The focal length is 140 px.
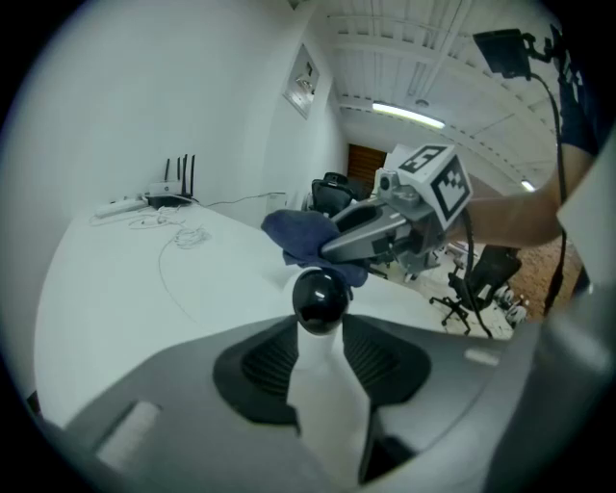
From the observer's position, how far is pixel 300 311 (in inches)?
4.73

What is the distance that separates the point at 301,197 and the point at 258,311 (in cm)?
173.3

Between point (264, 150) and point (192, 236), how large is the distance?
87.3 cm

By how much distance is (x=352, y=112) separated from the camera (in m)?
2.409

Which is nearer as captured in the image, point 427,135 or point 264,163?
point 264,163

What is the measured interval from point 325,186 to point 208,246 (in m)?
1.442

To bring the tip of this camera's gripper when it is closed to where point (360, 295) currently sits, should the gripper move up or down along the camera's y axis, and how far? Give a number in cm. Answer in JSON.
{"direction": "down", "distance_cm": 5.2}

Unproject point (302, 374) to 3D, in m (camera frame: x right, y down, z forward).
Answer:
(-0.013, 0.146, 0.130)

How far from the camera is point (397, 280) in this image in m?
1.767

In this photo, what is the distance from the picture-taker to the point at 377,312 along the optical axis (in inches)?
9.63

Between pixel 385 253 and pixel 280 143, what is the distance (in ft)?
4.080

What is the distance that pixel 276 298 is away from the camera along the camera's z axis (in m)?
0.228

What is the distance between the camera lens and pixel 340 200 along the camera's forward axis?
1.597m

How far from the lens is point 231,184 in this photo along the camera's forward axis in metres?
0.862

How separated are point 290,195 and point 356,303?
1415 millimetres

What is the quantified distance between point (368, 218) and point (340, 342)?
17.8 cm

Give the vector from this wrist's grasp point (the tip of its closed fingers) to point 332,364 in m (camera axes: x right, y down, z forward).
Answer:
(0.014, 0.094, 0.036)

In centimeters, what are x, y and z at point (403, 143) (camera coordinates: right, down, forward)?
(215.0, -242.7, 275.4)

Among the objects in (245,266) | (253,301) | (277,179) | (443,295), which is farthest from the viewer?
(443,295)

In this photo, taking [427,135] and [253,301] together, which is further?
[427,135]

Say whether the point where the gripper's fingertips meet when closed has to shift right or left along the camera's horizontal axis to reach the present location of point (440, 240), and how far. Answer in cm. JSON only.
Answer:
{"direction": "right", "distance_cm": 13.4}

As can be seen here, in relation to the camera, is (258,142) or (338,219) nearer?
(338,219)

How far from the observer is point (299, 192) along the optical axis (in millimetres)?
1677

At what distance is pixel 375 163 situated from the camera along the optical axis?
382.8cm

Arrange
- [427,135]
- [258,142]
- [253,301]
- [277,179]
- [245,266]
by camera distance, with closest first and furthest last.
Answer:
[253,301] < [245,266] < [258,142] < [277,179] < [427,135]

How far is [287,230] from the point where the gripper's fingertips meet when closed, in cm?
9.2

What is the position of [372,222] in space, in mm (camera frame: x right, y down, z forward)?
(63, -24, 152)
